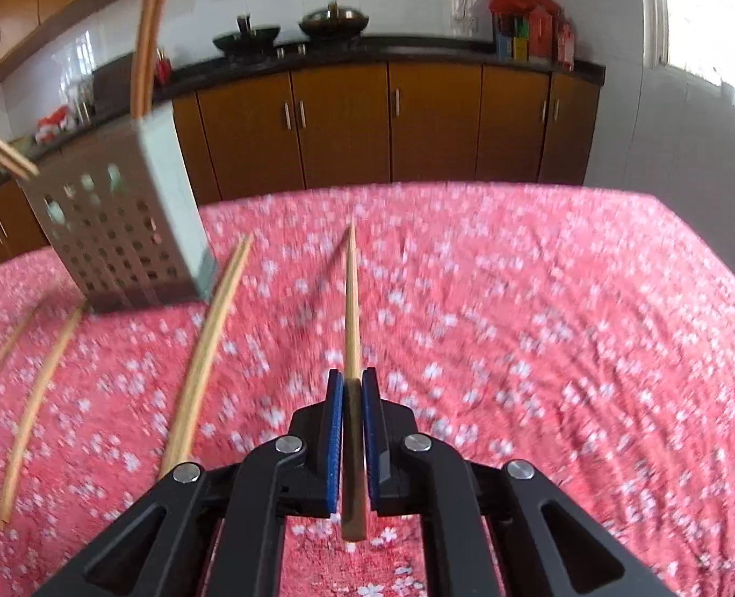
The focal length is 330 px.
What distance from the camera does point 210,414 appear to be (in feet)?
0.545

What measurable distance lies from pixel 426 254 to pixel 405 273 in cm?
3.2

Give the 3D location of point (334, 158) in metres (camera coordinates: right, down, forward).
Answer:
(-0.133, -0.593, 1.313)

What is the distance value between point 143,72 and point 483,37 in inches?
83.06

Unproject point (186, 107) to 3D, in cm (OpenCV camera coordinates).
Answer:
(-70.9, -76.2, 101.2)

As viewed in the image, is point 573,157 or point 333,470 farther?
point 573,157

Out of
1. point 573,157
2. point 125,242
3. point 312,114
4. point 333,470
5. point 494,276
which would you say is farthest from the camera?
point 573,157

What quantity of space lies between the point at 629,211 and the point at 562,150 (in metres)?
1.400

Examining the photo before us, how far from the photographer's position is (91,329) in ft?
0.704

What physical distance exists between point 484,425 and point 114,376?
24.2 centimetres

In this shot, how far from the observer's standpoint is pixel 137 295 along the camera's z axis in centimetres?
22.3

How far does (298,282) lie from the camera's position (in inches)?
9.84

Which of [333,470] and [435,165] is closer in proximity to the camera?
[333,470]

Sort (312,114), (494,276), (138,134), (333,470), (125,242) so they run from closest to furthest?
(333,470)
(138,134)
(125,242)
(494,276)
(312,114)

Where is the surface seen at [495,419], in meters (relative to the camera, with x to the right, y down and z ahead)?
(0.069, 0.065, 0.162)

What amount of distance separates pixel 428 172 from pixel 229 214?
50.06 inches

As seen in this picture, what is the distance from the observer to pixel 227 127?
111.8 centimetres

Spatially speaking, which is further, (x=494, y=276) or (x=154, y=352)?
(x=494, y=276)

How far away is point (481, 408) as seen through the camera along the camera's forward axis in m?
0.168

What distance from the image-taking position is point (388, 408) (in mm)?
91

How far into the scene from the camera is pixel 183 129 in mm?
1072

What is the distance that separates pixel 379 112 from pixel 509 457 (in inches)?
53.05

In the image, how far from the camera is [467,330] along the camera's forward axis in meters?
0.210
